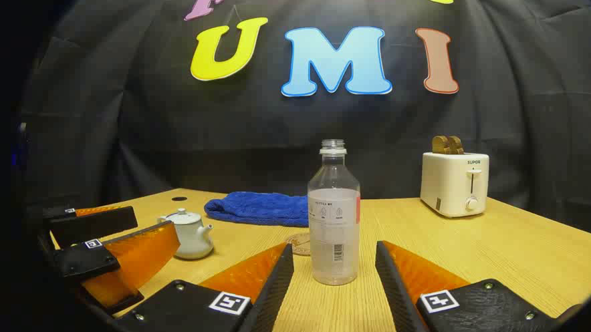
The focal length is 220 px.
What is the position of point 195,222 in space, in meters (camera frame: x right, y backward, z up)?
(-0.159, -0.299, -0.100)

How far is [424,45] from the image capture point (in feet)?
1.741

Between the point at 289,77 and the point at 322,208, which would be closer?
the point at 322,208

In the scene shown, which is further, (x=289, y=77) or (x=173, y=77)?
(x=173, y=77)

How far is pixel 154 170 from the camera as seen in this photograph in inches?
34.92

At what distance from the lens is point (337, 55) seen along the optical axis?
0.619m

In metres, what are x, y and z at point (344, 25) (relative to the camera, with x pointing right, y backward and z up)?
(0.151, -0.600, 0.575)

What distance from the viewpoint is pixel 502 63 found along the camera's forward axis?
0.427 metres

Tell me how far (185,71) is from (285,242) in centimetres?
87.8

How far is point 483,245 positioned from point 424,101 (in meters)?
0.529

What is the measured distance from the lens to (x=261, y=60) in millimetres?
689

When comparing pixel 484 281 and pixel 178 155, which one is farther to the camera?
pixel 178 155

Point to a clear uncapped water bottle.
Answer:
[335, 216]

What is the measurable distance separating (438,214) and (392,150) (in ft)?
0.906

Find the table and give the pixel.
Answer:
(505, 256)

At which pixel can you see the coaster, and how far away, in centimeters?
[299,244], 36.4 centimeters

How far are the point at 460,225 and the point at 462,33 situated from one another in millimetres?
789

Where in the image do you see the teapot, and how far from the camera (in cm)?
[190, 236], 28.6 cm

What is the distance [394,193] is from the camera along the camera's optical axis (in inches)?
25.09

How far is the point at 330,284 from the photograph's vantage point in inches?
8.66

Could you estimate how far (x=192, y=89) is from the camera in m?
0.779

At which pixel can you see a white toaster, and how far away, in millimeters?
(454,183), 358 millimeters
